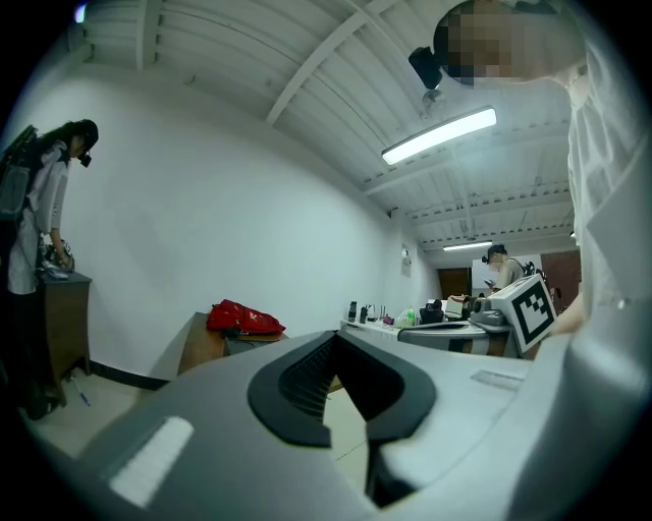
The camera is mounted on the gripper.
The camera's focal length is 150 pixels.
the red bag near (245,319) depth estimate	880 millimeters
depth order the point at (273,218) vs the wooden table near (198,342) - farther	the point at (273,218)
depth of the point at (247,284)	1163 millimeters
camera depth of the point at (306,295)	1526 millimeters
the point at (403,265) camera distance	2648 millimeters
